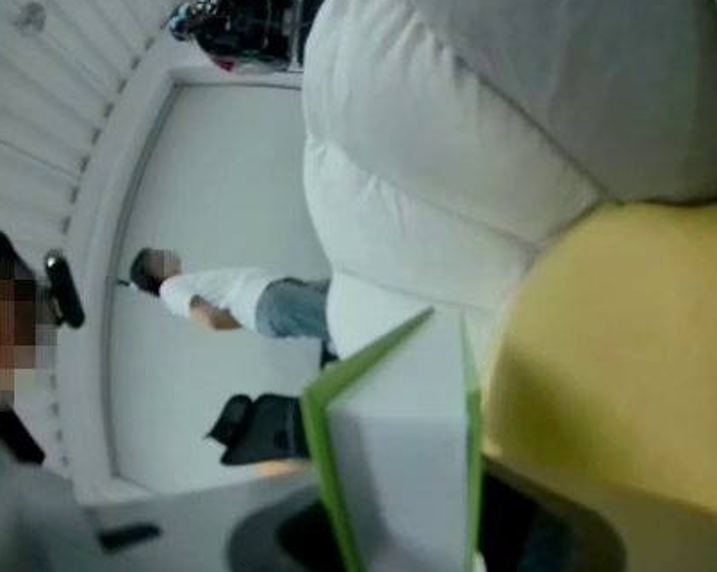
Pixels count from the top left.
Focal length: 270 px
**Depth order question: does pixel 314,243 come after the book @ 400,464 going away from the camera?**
yes

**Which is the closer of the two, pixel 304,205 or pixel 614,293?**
pixel 614,293

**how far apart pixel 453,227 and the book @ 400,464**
26.1 cm

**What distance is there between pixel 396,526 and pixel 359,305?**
37.1 cm

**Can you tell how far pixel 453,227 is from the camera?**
27.7 cm

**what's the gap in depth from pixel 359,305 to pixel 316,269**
123.7 cm

